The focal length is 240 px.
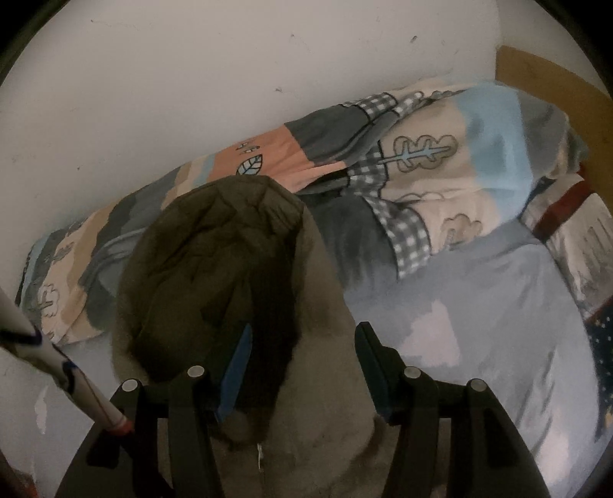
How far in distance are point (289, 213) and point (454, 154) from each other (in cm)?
29.0

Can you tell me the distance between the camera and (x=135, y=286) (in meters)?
0.15

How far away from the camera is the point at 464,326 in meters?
0.25

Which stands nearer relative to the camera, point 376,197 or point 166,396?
point 166,396

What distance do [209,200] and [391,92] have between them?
1.175 ft

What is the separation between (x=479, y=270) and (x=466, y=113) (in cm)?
25.5

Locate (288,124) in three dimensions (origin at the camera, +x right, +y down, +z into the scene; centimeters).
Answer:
(-2.2, -26.1, 38.0)

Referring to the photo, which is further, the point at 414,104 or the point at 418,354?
the point at 414,104

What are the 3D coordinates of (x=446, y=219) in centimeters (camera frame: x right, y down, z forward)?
(20.5, -6.5, 28.1)

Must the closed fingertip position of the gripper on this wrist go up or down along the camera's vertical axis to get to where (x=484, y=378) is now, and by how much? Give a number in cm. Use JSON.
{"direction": "down", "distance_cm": 10.5}

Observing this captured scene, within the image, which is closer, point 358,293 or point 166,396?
point 166,396

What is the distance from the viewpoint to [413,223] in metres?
0.28

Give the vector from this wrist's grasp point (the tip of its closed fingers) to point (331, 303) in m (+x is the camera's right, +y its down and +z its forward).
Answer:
(0.019, -0.012, 0.019)

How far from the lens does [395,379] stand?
73 millimetres

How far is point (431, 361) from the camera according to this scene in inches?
9.59

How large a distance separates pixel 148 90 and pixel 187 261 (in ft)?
2.12

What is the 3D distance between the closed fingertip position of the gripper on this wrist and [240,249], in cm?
9.3

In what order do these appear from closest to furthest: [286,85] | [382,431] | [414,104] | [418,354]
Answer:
[382,431] → [418,354] → [414,104] → [286,85]

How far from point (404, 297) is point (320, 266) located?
205mm

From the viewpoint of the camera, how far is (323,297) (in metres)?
0.15

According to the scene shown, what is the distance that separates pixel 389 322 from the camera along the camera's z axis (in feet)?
0.93

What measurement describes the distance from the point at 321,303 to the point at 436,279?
0.790 ft

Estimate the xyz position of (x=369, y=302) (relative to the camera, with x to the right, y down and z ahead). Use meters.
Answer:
(0.092, 0.050, 0.305)

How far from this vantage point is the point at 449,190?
0.27 metres

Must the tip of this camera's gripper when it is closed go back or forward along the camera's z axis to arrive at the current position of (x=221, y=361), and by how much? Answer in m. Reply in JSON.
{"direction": "back", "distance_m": 0.047}

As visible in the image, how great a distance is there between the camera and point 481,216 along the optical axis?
0.887ft

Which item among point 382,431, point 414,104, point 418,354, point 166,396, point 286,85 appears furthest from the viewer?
point 286,85
